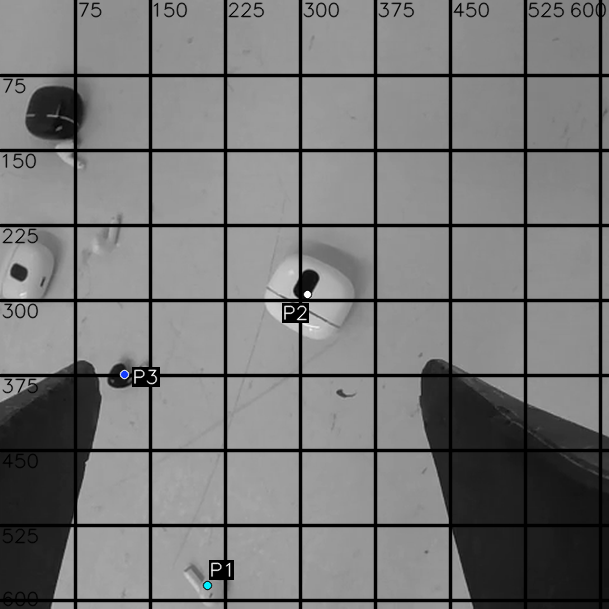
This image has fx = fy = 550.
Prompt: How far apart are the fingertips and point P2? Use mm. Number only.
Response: 184

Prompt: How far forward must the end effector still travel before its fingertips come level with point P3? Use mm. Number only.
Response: 135

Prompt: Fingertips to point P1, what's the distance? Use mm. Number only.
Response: 266

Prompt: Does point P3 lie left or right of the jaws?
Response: left

